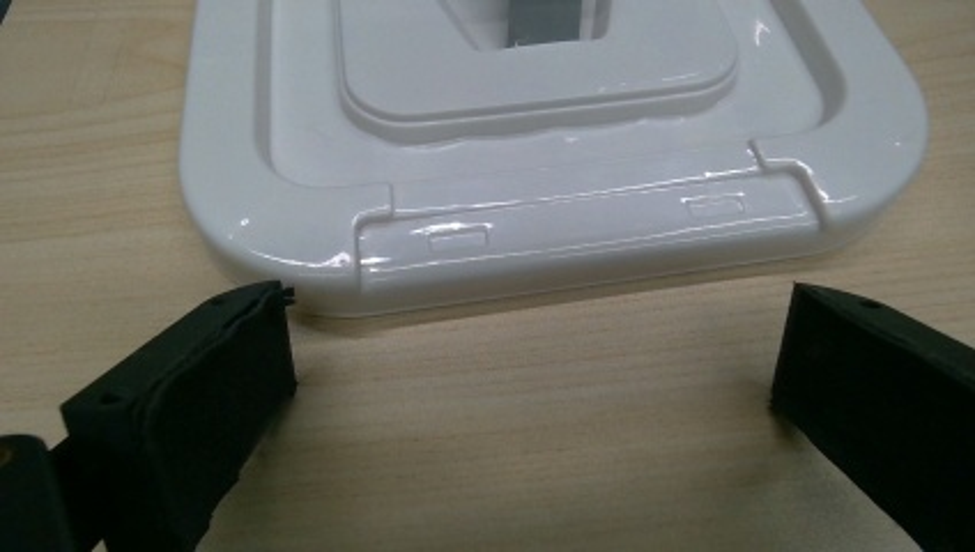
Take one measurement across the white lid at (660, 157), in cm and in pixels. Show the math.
Actual size: about 16.4 cm
Endpoints: (180, 157), (920, 157)
Apparent size = 920 - 180 = 740 px
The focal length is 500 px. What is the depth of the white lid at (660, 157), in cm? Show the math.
Depth = focal length * actual size / apparent size = 500 * 16.4 / 740 = 11.1 cm
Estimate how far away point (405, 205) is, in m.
0.103
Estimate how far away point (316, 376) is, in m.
0.102
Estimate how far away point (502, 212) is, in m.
0.103
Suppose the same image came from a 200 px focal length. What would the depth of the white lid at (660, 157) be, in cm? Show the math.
Depth = focal length * actual size / apparent size = 200 * 16.4 / 740 = 4.4 cm
